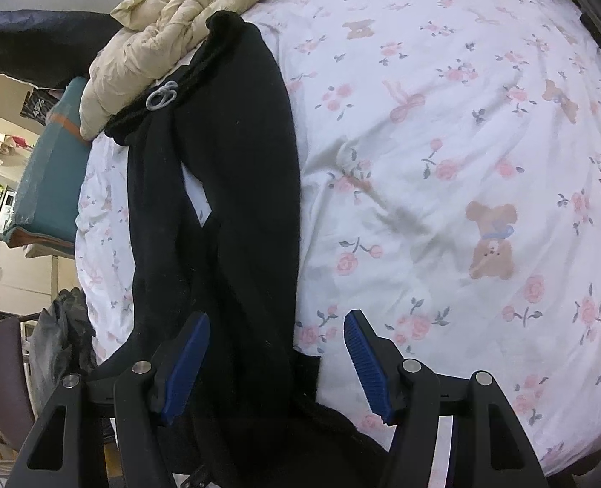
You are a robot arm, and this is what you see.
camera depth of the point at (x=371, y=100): 25.5 centimetres.
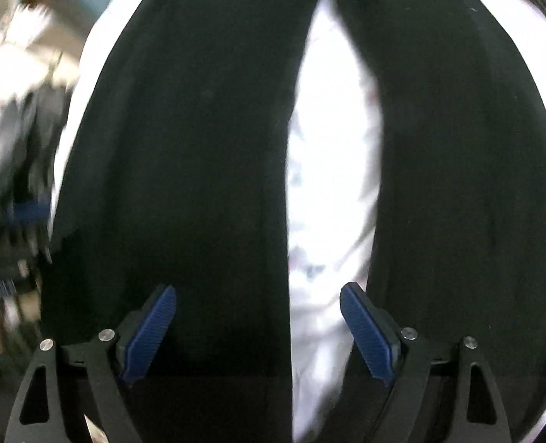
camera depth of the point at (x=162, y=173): 16.9 centimetres.
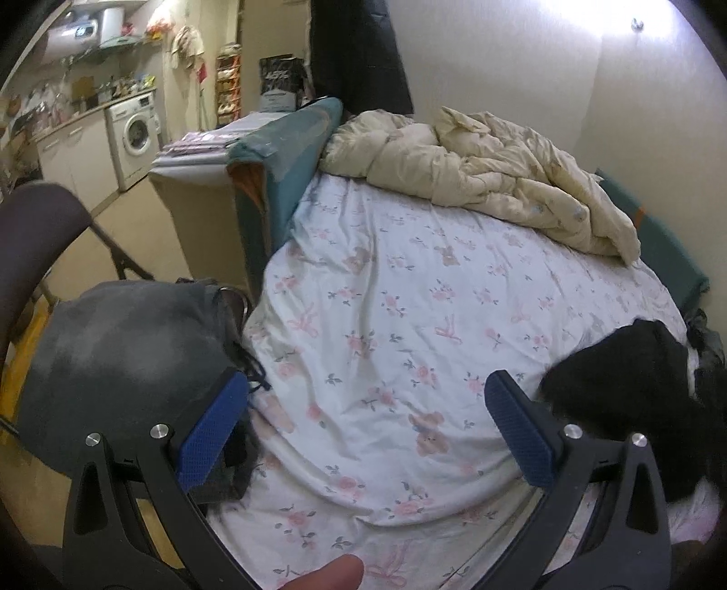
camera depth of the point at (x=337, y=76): 89.1 centimetres.
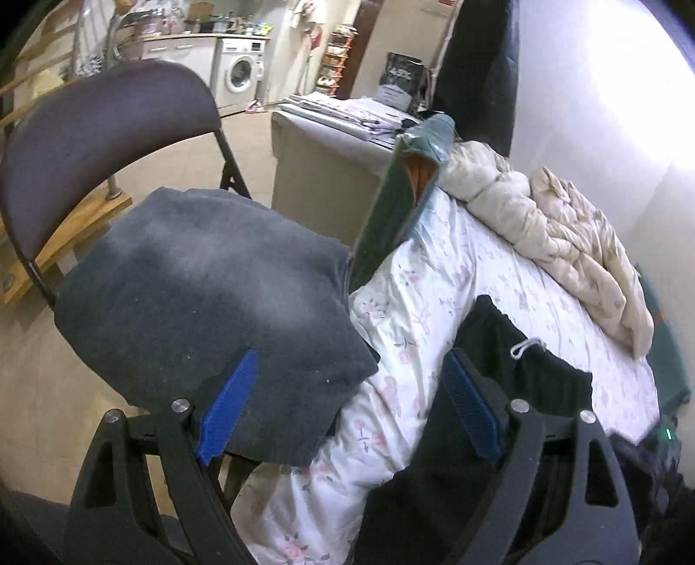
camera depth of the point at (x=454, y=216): 66.6 centimetres.
